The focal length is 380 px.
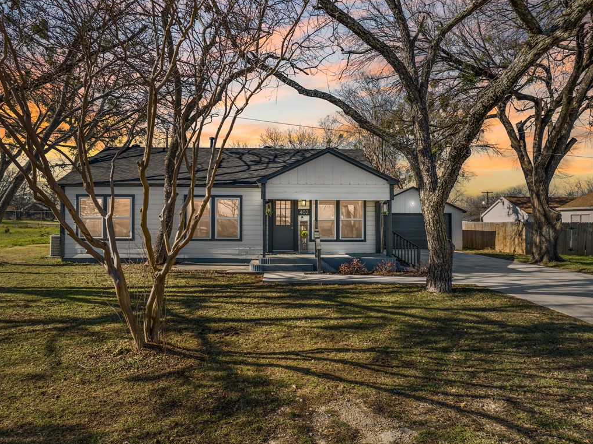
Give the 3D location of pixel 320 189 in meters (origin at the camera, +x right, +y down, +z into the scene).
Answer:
(0.84, -1.15, 13.45)

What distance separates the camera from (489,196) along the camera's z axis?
219 feet

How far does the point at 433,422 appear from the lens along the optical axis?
3.51 metres

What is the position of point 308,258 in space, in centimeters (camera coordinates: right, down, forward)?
(40, 123, 1283)

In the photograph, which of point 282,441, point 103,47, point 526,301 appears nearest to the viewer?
point 282,441

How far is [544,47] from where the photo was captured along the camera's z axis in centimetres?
681

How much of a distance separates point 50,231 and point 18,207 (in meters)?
12.8

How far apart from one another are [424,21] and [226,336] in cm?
866

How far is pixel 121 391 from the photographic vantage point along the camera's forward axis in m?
4.07

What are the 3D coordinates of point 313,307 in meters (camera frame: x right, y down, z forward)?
(0.33, 1.69, 7.46)

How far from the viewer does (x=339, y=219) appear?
14.7 m

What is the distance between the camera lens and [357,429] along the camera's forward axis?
3.40 m

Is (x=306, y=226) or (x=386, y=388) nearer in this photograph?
(x=386, y=388)

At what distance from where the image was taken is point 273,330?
613 centimetres

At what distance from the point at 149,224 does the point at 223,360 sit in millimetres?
10951

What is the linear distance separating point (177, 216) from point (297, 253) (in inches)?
191

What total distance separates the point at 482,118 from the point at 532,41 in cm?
154

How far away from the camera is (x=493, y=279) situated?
1119 cm

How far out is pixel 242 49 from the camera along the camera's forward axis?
6.30 m

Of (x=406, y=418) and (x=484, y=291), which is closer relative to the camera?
(x=406, y=418)

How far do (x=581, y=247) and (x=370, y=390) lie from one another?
22533 mm

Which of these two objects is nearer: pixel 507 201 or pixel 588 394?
pixel 588 394

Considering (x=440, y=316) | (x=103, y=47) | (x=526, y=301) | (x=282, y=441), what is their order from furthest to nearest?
(x=526, y=301)
(x=440, y=316)
(x=103, y=47)
(x=282, y=441)
